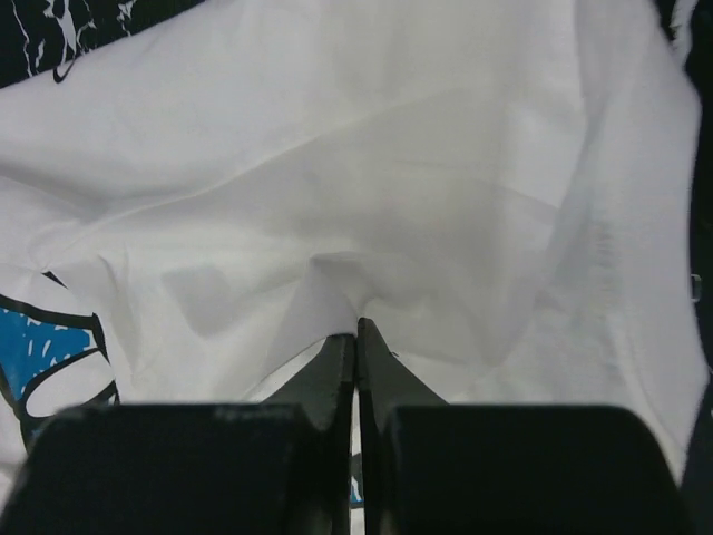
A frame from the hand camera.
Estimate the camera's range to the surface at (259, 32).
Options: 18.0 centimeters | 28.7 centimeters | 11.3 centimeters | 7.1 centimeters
18.0 centimeters
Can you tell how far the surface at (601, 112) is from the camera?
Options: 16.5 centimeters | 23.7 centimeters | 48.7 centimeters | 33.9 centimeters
16.5 centimeters
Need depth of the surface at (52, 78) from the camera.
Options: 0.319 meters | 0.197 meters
0.197 meters
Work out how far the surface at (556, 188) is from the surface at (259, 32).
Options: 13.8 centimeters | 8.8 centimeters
13.8 centimeters
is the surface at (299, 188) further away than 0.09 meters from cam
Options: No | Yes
Yes
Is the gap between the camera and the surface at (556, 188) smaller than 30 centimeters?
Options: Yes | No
Yes
